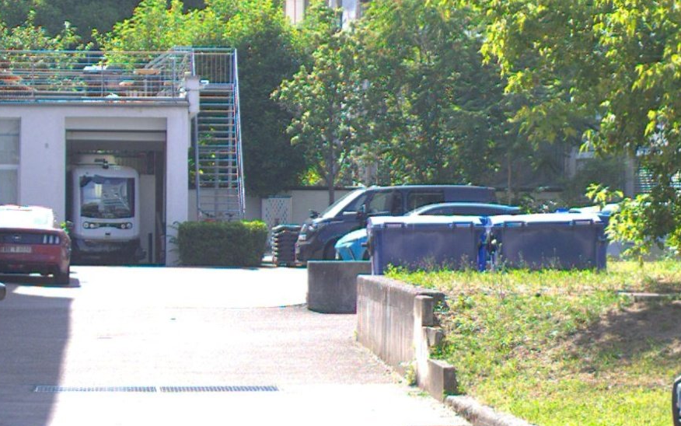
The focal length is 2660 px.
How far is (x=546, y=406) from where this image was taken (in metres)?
18.6

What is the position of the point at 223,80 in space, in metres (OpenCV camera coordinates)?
(-2.83, -3.19, 64.48)

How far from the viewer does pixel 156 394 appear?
21.5 m

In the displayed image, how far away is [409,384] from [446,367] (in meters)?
0.45

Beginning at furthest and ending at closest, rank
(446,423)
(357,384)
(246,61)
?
(246,61) → (357,384) → (446,423)

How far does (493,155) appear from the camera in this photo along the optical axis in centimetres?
7094

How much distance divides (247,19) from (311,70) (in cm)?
249

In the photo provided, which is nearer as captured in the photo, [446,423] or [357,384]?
[446,423]

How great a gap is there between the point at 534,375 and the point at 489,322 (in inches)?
55.0

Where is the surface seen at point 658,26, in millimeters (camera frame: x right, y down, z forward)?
(2432, -1412, 20388)

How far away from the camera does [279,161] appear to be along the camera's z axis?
7536cm

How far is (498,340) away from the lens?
2198 cm

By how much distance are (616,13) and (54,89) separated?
53.1 meters

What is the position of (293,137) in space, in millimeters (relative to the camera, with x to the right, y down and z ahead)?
(-1327, -2138, 75334)

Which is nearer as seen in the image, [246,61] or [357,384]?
[357,384]

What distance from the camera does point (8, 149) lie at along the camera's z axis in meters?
64.5

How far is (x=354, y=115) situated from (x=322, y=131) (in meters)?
1.20

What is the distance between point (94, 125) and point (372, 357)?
40.2 meters

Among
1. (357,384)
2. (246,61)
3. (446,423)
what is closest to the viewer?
(446,423)

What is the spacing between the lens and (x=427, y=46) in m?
71.6

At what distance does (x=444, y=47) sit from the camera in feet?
246

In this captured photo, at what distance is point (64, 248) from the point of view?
1852 inches
